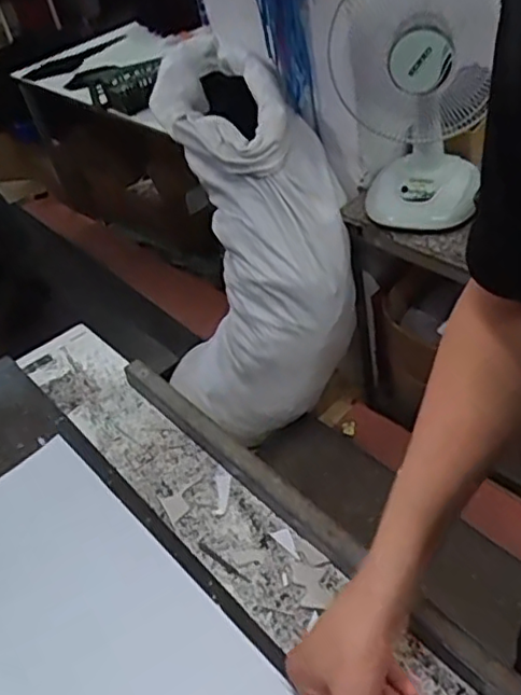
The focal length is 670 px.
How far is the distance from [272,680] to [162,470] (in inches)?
10.69

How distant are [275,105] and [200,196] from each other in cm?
113.3

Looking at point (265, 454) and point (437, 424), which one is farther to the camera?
point (265, 454)

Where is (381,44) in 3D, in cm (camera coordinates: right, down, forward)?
(26.0, -65.1, 141.7)

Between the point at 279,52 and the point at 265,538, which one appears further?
the point at 279,52

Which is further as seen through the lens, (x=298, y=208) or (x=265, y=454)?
(x=265, y=454)

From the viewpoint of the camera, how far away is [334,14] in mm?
1251

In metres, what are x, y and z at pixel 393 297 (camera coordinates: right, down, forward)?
(0.344, -0.128, 1.722)

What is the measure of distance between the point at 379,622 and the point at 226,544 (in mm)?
234

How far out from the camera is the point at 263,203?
146.0 cm

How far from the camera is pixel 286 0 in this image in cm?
134.5

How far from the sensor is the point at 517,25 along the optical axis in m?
0.277

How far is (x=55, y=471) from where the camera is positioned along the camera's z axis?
2.330 ft

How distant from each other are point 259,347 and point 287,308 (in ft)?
0.420

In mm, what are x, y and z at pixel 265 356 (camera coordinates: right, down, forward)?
(12, 20, 1600)

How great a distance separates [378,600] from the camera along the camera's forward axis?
1.503 ft

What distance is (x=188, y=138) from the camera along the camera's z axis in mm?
1431

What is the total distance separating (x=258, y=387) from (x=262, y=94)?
667mm

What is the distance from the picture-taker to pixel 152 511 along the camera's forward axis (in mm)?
674

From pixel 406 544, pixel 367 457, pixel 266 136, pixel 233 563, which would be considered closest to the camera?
pixel 406 544

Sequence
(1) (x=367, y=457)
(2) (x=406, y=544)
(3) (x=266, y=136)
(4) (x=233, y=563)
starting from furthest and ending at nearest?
(1) (x=367, y=457), (3) (x=266, y=136), (4) (x=233, y=563), (2) (x=406, y=544)

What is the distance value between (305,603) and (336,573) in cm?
4.0

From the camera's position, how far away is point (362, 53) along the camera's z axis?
4.471 feet
